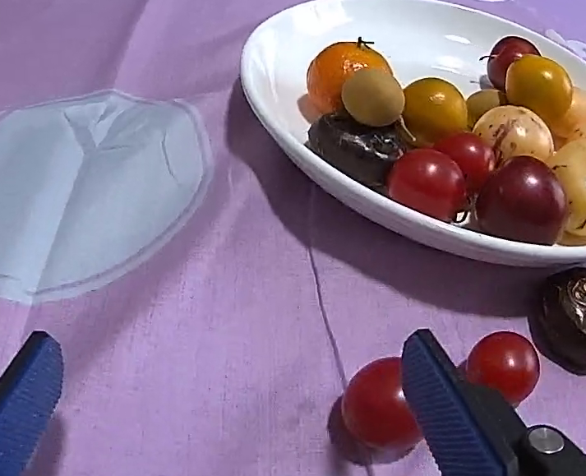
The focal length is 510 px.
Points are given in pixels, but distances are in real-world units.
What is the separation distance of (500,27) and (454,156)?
19.3 centimetres

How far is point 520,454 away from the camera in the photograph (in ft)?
0.249

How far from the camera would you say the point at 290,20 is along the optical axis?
0.300 m

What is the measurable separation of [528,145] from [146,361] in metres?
0.190

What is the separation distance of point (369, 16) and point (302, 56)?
0.077 metres

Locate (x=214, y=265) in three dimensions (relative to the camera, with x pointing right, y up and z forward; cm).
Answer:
(-3.1, -1.1, 20.1)

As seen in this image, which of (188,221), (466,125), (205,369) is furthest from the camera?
(466,125)

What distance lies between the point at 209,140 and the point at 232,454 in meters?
0.161

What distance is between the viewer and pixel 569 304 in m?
0.178

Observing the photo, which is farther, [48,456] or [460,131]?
[460,131]

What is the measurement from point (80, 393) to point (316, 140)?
0.145 m

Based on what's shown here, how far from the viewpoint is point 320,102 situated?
0.253 m

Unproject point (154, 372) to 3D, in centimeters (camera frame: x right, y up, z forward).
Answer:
(-4.7, -4.7, 16.6)

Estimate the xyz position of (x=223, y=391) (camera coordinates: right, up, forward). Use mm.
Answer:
(-22, -52, 165)

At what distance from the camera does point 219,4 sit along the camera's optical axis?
1.301 ft

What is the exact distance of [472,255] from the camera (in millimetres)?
191

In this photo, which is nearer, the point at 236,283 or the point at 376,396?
the point at 376,396

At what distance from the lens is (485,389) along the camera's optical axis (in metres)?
0.093

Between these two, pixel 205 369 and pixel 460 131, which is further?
pixel 460 131

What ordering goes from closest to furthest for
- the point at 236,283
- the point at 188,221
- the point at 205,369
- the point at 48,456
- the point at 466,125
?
the point at 48,456, the point at 205,369, the point at 236,283, the point at 188,221, the point at 466,125

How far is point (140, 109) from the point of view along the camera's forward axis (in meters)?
0.275

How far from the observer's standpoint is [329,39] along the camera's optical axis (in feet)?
1.035

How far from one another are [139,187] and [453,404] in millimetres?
183
